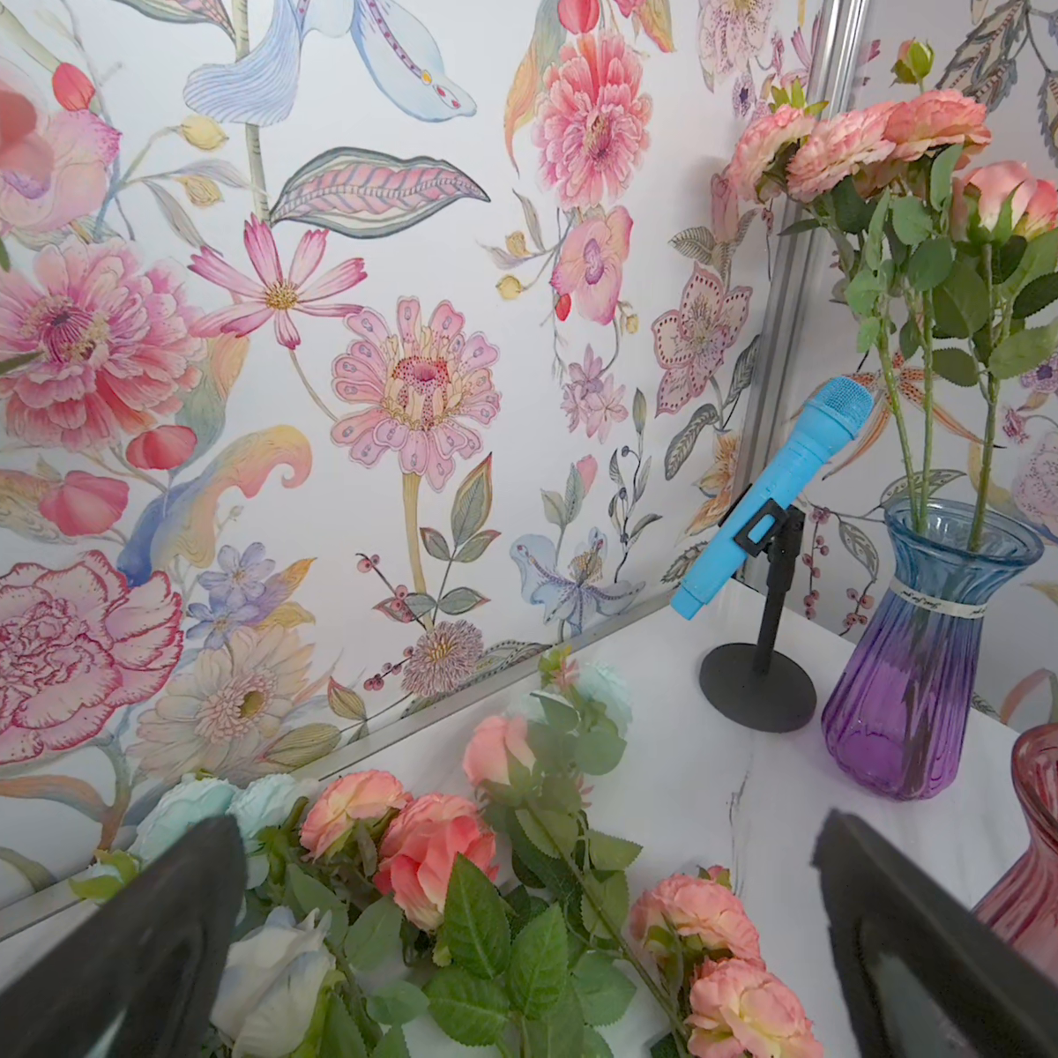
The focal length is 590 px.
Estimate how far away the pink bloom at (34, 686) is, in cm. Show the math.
Physical size ≈ 12.4 cm
Opposite edges: (12, 568), (47, 751)
Apparent size = √((47 − 12)² + (751 − 568)²) = 186 px
Depth = focal length × physical size ÷ apparent size = 590 × 12.4 ÷ 186 = 39.3 cm
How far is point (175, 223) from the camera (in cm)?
34.5
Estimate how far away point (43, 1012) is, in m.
0.060
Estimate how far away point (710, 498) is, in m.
0.792
